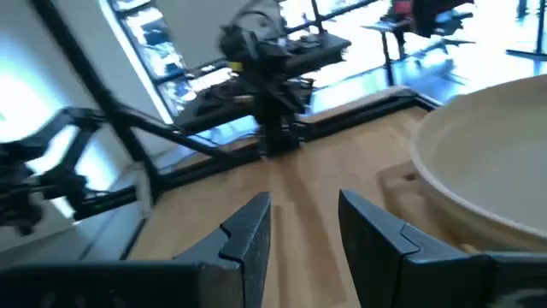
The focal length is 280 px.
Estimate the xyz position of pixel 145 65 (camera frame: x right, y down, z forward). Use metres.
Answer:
(-1.593, -1.065, 3.299)

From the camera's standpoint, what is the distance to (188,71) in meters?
3.285

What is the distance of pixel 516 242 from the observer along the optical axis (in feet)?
0.463

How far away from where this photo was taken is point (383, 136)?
645 millimetres

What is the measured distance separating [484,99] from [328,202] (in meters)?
0.318

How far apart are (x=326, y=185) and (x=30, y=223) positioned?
0.661 meters

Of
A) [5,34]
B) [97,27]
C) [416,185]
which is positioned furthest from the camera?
[97,27]

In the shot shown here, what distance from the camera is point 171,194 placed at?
754mm

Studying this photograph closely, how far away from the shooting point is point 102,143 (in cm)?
298.2

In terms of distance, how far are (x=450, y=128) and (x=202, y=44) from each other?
11.001 feet

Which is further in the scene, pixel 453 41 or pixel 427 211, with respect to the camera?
pixel 453 41

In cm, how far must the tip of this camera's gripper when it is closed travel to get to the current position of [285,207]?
43.8

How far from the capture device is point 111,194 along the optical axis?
82.0cm

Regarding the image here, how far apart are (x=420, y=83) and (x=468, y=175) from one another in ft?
10.554

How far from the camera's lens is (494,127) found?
9.37 inches

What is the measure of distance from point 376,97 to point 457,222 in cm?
71.5

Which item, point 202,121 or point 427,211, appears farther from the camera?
point 202,121

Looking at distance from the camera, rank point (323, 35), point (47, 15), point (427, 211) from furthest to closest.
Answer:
point (323, 35)
point (47, 15)
point (427, 211)

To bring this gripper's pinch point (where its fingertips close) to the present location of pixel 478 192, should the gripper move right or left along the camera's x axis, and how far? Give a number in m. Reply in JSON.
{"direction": "right", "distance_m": 0.135}

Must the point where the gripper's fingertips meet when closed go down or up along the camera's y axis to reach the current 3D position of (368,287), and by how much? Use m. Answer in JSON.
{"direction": "down", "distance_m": 0.020}

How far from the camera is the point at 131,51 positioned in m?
3.114

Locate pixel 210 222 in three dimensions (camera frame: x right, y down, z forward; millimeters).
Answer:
(-143, 141, 581)

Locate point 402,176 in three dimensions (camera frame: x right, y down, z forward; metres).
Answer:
(0.110, 0.020, 0.245)

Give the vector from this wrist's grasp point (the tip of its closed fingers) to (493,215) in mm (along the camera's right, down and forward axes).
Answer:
(106, 14, 40)

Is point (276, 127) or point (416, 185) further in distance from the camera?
point (276, 127)

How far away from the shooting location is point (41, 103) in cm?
252.8

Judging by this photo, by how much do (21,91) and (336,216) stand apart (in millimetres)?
3103
